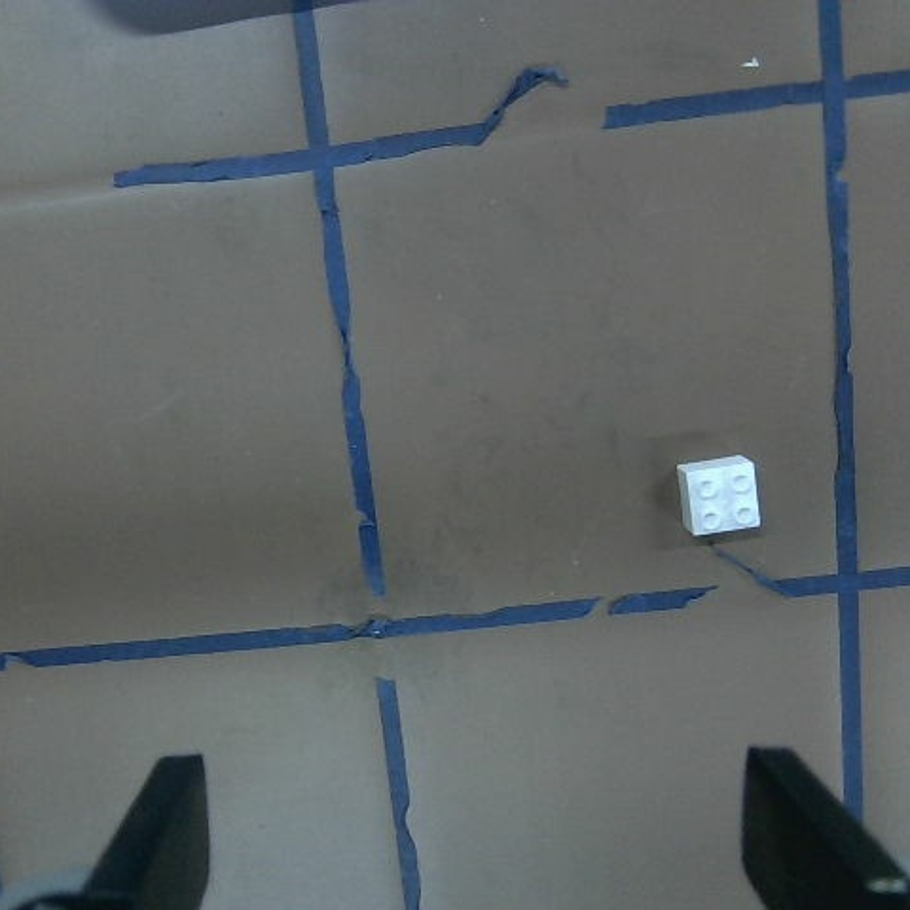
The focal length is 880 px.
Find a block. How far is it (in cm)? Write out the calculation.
Location: (719, 501)
Opposite edges: (682, 500), (755, 490)
Apparent size = √((755 − 682)² + (500 − 490)²) = 74 px
Actual size ≈ 3.4 cm
Depth = focal length × actual size ÷ apparent size = 880 × 3.4 ÷ 74 = 40.4 cm
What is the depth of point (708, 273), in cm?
42.1
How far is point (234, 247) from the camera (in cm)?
43.0
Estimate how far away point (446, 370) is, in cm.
43.5
